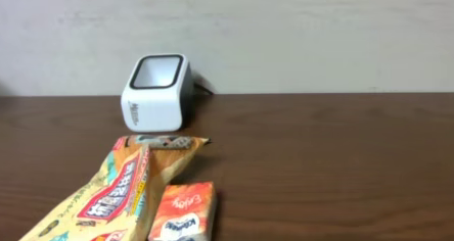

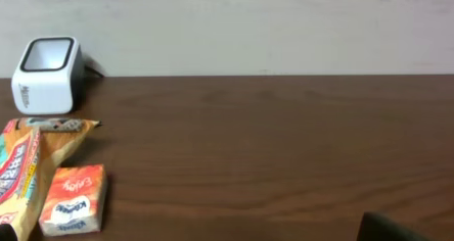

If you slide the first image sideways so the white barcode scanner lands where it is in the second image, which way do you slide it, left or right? Left.
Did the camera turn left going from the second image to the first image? Yes.
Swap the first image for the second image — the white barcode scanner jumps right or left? Left.
